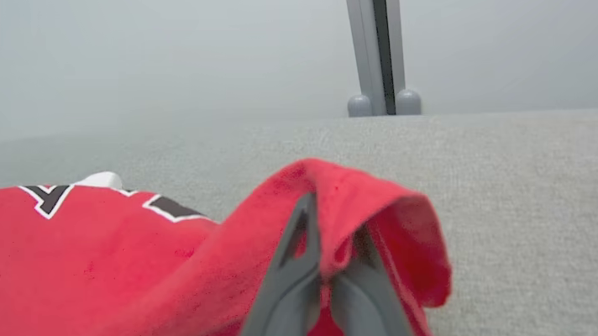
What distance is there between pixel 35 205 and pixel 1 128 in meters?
0.898

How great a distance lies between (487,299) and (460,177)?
0.318 feet

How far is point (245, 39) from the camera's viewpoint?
0.642 meters

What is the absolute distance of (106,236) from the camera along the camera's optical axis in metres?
0.199

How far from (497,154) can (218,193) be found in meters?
0.199

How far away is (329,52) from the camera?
2.035ft

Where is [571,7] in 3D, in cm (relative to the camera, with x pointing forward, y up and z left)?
(49.6, 20.6, -34.8)

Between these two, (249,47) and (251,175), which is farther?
(249,47)

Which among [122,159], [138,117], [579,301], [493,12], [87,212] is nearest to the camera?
[579,301]

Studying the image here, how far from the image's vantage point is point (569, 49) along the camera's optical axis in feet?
1.716

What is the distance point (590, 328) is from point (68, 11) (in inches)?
31.91

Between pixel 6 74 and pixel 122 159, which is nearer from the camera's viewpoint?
pixel 122 159

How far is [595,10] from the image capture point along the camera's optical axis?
488 millimetres

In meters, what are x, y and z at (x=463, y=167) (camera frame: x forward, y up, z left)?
(0.265, 0.001, -0.109)

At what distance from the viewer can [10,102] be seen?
0.879 m

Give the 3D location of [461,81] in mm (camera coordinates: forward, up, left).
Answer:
(595, 129, -241)

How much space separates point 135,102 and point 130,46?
0.110 m

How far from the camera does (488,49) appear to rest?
556mm

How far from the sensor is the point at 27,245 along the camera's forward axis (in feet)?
0.682

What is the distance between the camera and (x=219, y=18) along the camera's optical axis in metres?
0.634

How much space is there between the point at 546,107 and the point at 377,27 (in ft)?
0.909

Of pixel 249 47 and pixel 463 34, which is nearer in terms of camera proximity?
pixel 463 34

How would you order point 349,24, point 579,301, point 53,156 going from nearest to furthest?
point 579,301 → point 53,156 → point 349,24
